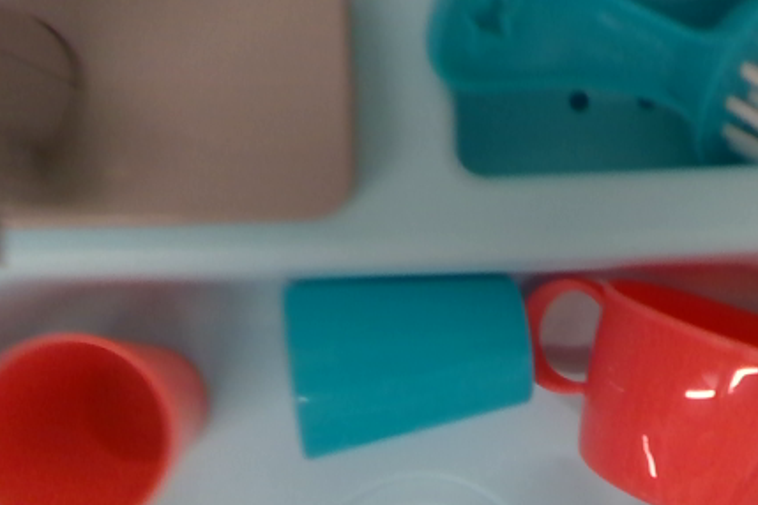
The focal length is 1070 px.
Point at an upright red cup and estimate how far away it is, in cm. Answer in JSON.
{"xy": [73, 435], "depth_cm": 25.2}
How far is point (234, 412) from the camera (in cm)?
26.7
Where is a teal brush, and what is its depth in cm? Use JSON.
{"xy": [638, 55], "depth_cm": 21.6}
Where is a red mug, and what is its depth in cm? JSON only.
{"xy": [700, 403], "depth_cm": 22.5}
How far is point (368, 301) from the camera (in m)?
0.237
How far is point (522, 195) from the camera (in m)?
0.208
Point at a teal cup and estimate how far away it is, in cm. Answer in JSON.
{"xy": [405, 361], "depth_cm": 23.6}
